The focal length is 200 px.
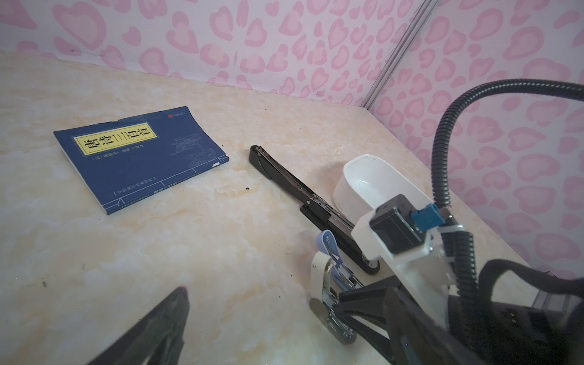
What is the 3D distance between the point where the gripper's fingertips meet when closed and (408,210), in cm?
11.9

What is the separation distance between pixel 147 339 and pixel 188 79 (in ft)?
1.96

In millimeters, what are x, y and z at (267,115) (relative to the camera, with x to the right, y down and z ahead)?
(-45, -162, 532)

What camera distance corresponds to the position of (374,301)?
19.2 centimetres

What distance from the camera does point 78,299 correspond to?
187 mm

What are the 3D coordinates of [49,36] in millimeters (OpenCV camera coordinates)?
(-446, -259, 387)

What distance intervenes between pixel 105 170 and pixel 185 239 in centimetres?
13.3

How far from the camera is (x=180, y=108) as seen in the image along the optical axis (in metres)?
0.37

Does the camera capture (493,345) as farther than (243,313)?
No

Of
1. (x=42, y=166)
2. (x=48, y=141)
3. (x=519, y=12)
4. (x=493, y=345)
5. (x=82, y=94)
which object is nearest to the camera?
(x=493, y=345)

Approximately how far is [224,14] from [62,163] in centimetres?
43.6

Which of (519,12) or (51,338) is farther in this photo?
(519,12)

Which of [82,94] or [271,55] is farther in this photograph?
[271,55]

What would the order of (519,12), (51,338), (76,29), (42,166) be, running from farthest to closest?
(519,12)
(76,29)
(42,166)
(51,338)

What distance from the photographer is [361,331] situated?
210 mm

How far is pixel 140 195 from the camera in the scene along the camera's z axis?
26.1 centimetres

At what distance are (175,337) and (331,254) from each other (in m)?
0.24

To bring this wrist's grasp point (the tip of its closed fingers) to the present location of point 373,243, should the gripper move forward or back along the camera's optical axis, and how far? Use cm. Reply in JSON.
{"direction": "forward", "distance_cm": 6.9}

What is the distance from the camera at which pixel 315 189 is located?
1.335 feet

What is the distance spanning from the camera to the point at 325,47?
2.128 ft

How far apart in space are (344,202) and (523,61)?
2.115 ft

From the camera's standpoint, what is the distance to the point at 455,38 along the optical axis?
2.123ft

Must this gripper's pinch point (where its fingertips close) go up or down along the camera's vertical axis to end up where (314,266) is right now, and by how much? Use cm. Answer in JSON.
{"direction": "down", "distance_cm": 3.6}

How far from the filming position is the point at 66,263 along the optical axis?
0.656 ft

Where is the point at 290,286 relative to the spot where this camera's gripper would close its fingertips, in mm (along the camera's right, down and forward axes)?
(8, 75, 169)

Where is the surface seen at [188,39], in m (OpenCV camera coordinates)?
(-0.226, -0.316, 0.483)

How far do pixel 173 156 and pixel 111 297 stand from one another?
186 millimetres
